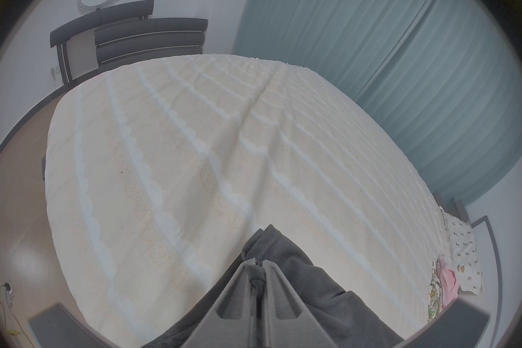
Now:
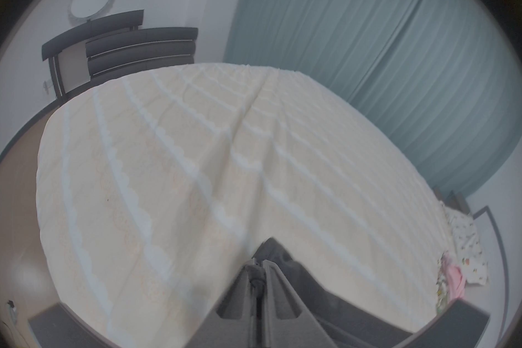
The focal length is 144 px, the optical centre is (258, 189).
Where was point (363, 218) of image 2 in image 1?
[360, 209]
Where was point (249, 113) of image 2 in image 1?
[257, 103]
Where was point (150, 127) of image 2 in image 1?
[163, 109]
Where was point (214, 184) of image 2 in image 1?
[223, 163]
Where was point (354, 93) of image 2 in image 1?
[360, 92]
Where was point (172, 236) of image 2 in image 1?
[183, 205]
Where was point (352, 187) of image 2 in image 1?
[352, 180]
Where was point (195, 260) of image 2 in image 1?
[202, 229]
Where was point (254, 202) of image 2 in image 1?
[259, 182]
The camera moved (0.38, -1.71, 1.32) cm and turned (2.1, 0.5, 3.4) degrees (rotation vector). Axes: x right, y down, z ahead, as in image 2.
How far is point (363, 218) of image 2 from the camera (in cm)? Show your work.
Match in image 1: (360, 209)
Lens distortion: too large to triangulate
Depth by eye ≈ 21.7 cm
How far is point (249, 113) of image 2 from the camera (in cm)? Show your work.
Match in image 1: (257, 103)
Lens distortion: too large to triangulate
Depth by eye ≈ 28.2 cm
